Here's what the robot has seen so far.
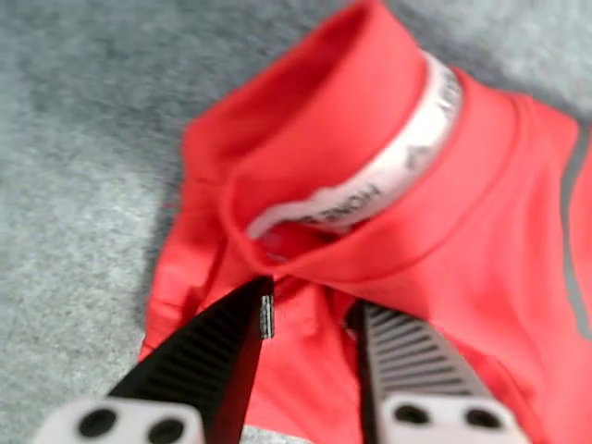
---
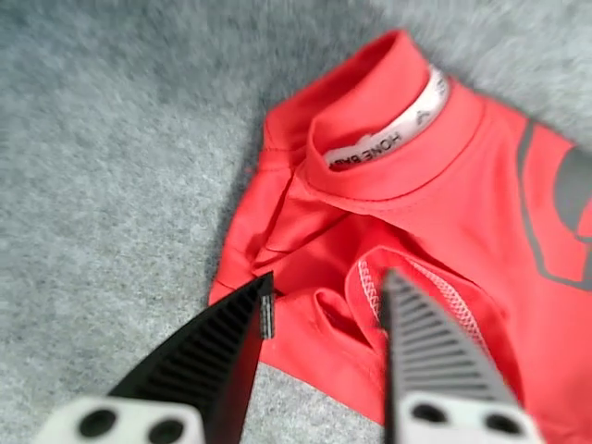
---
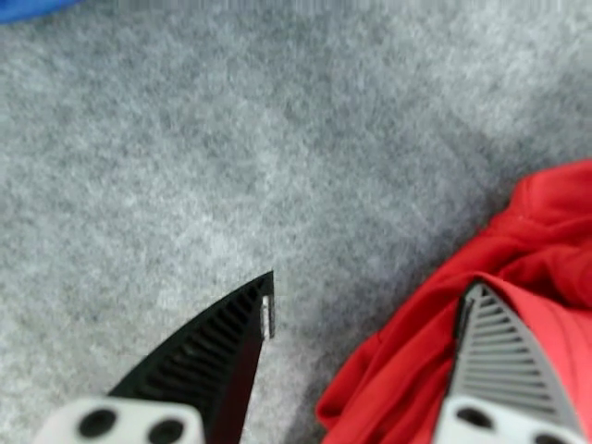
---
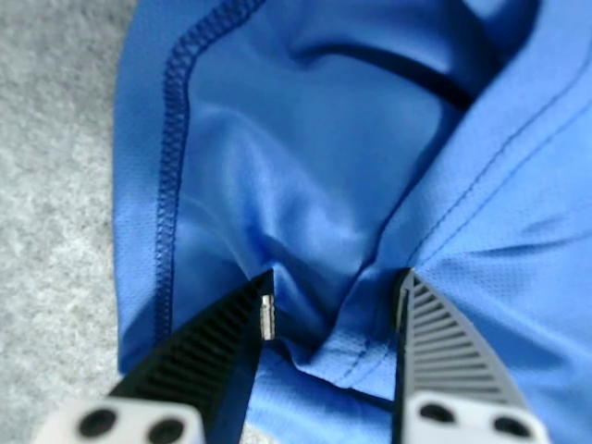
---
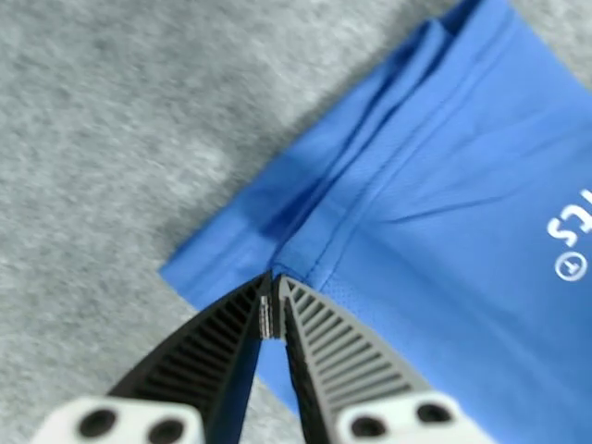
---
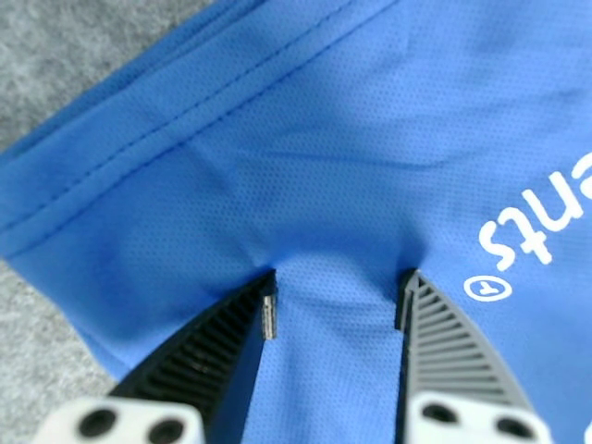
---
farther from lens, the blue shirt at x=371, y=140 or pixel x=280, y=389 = Pixel x=280, y=389.
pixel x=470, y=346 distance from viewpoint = 9.0 cm.
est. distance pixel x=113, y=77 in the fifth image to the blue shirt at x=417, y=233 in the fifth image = 13.0 cm.
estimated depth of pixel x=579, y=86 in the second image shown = 15.6 cm.
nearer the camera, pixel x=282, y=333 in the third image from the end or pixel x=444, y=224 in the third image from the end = Pixel x=444, y=224 in the third image from the end.
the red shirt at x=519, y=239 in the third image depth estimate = 12.6 cm.
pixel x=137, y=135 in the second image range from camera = 16.4 cm.
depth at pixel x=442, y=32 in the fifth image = 15.4 cm.
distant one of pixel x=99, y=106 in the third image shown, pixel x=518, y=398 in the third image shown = Pixel x=99, y=106 in the third image shown.
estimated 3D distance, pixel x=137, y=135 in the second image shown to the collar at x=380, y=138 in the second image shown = 9.3 cm.
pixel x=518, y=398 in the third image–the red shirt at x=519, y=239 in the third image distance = 6.2 cm.
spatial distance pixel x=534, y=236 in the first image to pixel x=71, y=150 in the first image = 12.7 cm.
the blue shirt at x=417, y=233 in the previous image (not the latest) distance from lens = 16.7 cm.
